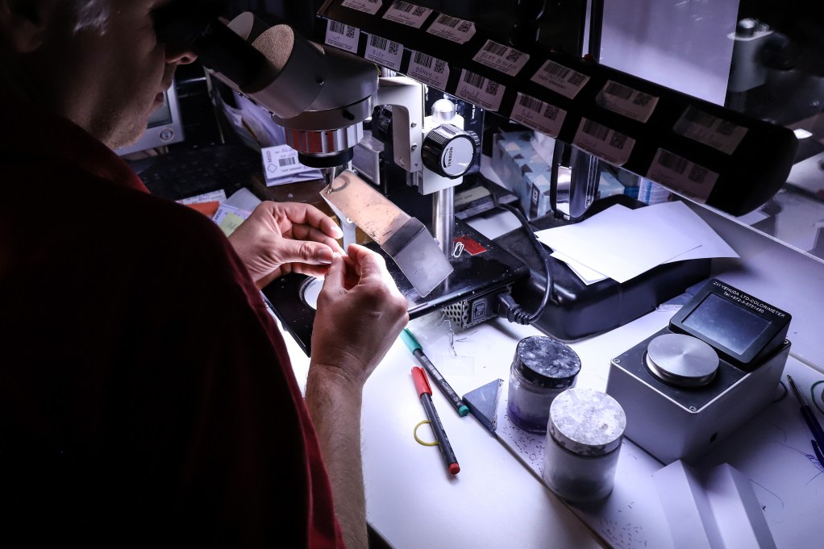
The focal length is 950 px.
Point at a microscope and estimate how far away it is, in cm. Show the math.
Position in the image: (330, 142)
Opposite edges: (185, 3), (495, 314)
Size in pixels = sqrt((495 - 185)**2 + (314 - 3)**2) = 439 px
True size ~ 45.6 cm
Depth = focal length * true size / size in pixels = 950 * 45.6 / 439 = 98.7 cm
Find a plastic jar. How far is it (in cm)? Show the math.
Position in the image: (583, 444)
Opposite edges: (576, 501), (591, 389)
Size in pixels = sqrt((591 - 576)**2 + (501 - 389)**2) = 113 px
True size ~ 10.6 cm
Depth = focal length * true size / size in pixels = 950 * 10.6 / 113 = 89.1 cm
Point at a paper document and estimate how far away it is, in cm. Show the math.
Position in the image: (634, 241)
Opposite edges: (538, 239), (716, 234)
Size in pixels = sqrt((716 - 538)**2 + (239 - 234)**2) = 178 px
True size ~ 21.6 cm
Depth = focal length * true size / size in pixels = 950 * 21.6 / 178 = 115.3 cm
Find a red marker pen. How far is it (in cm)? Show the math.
Position in the image: (434, 418)
Opposite edges: (414, 366), (455, 474)
Size in pixels = sqrt((455 - 414)**2 + (474 - 366)**2) = 116 px
True size ~ 12.0 cm
Depth = focal length * true size / size in pixels = 950 * 12.0 / 116 = 98.3 cm
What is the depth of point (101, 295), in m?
0.629
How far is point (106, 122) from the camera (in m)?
0.731
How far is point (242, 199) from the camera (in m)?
1.349
